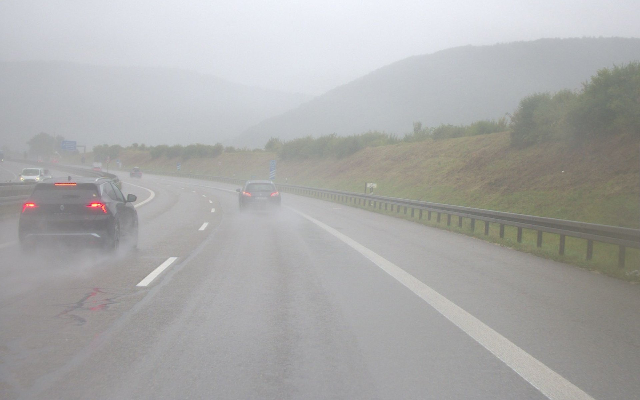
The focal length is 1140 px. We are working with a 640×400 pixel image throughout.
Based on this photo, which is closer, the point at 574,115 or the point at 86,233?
the point at 86,233

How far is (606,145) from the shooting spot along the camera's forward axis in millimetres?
47627

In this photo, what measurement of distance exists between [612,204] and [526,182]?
15701mm

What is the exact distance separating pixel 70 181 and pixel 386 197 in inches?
1650

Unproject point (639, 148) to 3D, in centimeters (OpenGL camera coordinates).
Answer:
(1186, 175, -4214)

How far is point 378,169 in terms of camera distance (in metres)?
61.3

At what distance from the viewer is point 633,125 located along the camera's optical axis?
46.3 metres

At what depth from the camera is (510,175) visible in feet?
182

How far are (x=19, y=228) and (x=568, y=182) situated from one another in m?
28.1

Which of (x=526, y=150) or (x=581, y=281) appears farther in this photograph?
(x=526, y=150)

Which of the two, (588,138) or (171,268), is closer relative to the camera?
(171,268)

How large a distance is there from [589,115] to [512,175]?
558 centimetres

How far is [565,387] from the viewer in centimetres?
854

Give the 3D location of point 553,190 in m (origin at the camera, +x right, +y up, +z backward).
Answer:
(9.05, 0.21, -43.86)

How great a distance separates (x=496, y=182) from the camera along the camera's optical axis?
181 feet

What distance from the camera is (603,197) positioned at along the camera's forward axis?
36.7 m

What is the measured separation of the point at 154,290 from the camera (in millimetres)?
15534

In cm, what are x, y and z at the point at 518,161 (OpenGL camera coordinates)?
(1035, 176, -5878)

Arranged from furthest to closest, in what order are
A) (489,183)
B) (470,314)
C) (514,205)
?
(489,183), (514,205), (470,314)

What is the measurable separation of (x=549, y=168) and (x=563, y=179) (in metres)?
5.58

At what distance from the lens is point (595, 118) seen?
50736mm

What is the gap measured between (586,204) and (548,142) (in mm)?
21928

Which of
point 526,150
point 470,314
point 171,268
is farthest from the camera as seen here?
point 526,150
